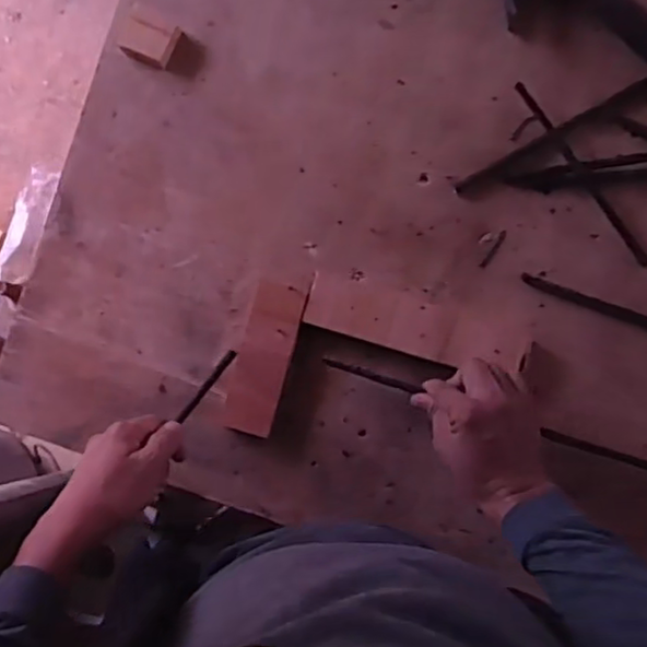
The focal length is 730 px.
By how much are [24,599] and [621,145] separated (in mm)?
635

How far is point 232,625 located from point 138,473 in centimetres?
20.9

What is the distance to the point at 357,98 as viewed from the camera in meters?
0.71

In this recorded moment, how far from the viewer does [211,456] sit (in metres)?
0.69

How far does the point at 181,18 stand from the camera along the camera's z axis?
0.73 m

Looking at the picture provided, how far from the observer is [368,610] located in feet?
1.09

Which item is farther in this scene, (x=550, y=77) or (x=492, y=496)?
(x=550, y=77)

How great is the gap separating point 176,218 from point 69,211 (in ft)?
0.36

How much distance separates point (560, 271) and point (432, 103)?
7.79 inches

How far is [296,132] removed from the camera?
28.12 inches

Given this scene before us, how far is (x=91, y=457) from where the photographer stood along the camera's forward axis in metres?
0.54

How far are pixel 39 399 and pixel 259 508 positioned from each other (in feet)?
0.81

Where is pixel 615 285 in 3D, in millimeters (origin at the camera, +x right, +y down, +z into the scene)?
(265, -34, 687)

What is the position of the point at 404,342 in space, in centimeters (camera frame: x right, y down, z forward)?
(7.3, 1.8, 66.6)

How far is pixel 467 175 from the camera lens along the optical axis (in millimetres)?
698

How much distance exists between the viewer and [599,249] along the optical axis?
68.6 centimetres

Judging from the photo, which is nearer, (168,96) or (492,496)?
(492,496)

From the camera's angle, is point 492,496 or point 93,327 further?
point 93,327

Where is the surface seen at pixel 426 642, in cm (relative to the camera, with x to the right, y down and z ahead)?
(4.5, 14.0, 32.0)

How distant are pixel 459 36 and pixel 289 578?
534 millimetres

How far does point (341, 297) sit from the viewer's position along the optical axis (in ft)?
2.25
